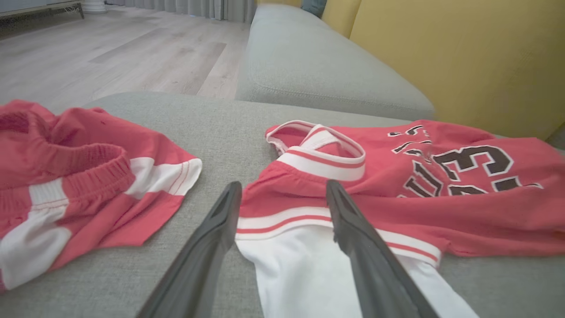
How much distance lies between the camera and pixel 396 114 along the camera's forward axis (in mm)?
560

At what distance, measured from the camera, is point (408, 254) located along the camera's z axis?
150 millimetres

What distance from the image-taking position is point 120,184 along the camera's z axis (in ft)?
0.483

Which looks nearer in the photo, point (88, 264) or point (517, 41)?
point (88, 264)

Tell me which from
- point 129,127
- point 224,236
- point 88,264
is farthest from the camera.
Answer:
point 129,127

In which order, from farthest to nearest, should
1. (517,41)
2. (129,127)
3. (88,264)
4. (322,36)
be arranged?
(322,36)
(517,41)
(129,127)
(88,264)

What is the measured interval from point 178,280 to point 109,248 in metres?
0.119

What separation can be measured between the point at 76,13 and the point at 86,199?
11.003 feet

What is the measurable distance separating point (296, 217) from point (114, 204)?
4.99 inches

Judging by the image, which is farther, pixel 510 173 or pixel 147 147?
pixel 510 173

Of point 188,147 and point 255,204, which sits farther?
point 188,147

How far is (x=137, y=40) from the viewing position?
5.547 feet

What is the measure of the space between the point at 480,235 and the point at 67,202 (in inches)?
12.08

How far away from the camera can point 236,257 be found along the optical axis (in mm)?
148

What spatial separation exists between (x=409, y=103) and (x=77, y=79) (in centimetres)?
153.1

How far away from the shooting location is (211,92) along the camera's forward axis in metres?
1.192

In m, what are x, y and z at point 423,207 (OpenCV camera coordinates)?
(0.112, 0.031, 0.170)

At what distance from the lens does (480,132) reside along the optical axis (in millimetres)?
274

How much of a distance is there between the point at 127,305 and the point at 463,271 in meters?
0.235

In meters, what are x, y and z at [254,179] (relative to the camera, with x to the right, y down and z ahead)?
(-0.027, 0.010, 0.204)

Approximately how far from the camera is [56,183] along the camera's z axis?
0.125 m

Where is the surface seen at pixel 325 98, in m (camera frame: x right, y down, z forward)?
(0.103, -0.170, 0.524)

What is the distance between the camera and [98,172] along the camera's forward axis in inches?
5.34
